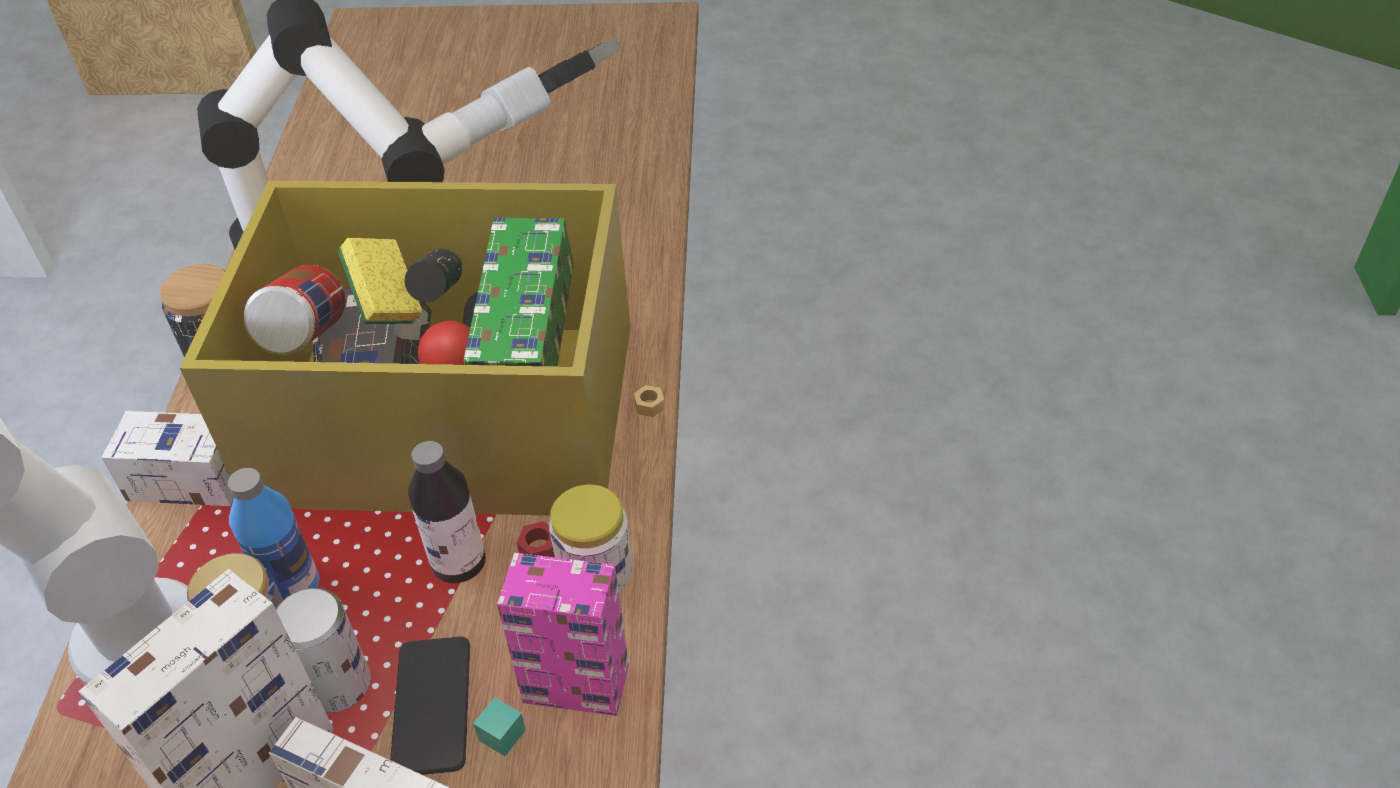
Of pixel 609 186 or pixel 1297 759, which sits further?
pixel 1297 759

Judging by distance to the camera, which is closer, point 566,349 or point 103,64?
point 566,349

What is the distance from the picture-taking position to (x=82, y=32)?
3.020 metres

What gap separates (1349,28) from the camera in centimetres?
304.4

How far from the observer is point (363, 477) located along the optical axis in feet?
4.519

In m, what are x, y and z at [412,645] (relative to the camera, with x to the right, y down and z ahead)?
(-0.287, 0.251, 1.289)

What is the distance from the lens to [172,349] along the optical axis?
8.277 feet

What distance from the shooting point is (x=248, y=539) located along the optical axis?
1.253 m

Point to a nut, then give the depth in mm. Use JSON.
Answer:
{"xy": [649, 395], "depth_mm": 1516}

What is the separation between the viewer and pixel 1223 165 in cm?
280.5

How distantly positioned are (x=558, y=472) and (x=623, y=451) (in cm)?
13.2

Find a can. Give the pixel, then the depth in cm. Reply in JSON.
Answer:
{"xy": [326, 647], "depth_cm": 117.4}

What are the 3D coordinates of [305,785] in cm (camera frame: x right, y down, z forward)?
(-34.9, 34.6, 114.3)

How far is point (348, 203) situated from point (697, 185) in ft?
4.666

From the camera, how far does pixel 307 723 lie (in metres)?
1.142

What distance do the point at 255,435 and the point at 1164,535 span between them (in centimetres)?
147.5

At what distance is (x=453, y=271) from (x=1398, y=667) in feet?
5.022

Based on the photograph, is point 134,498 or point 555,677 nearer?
point 555,677

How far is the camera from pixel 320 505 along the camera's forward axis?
1.418 m
